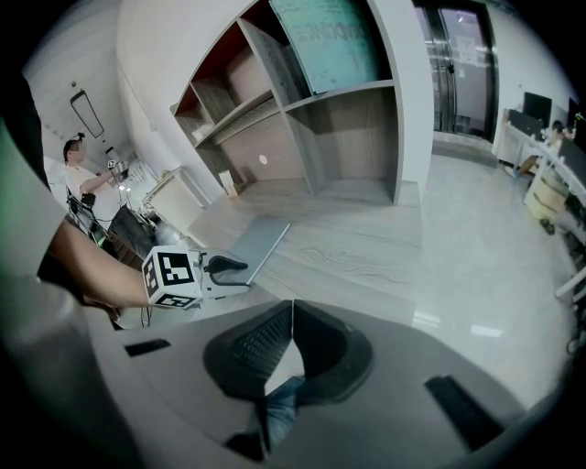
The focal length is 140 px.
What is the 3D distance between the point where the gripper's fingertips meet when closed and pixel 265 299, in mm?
199

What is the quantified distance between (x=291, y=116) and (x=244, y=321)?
418 millimetres

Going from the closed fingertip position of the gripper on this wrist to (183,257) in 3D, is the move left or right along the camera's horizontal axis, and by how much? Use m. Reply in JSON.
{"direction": "left", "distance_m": 0.165}

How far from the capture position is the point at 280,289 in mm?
278

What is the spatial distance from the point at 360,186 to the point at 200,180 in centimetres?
148.0

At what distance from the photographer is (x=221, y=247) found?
17.92 inches

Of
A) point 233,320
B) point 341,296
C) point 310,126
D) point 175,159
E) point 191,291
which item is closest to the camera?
point 233,320

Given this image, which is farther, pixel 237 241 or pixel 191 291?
pixel 237 241

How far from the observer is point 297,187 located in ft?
1.78

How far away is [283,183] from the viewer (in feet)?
2.01

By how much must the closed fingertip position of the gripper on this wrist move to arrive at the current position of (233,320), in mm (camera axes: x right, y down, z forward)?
(-26, -3, -40)

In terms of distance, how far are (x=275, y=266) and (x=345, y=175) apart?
399 millimetres

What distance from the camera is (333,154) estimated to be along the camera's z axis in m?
0.43

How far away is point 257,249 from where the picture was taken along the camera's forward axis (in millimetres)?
376

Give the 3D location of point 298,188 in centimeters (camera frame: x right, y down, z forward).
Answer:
(2.2, -17.3, 53.2)

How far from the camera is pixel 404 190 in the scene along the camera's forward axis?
13.06 inches

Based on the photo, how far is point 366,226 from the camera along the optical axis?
1.002 feet

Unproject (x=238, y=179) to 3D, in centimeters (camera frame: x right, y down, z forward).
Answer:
(-35.8, -34.5, 83.5)

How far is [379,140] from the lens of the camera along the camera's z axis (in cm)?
31.7

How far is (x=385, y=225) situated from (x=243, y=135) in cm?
68.0

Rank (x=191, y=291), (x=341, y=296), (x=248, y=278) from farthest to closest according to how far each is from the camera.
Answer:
(x=248, y=278)
(x=341, y=296)
(x=191, y=291)

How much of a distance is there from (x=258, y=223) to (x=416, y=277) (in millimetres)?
448

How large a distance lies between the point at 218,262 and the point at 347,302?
0.27 meters

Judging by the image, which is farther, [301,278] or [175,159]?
[175,159]

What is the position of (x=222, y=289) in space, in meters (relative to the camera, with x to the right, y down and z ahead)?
(-0.135, 0.110, 0.238)

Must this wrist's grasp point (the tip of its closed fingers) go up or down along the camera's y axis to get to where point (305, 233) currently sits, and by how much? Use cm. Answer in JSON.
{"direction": "up", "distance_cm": 5.0}
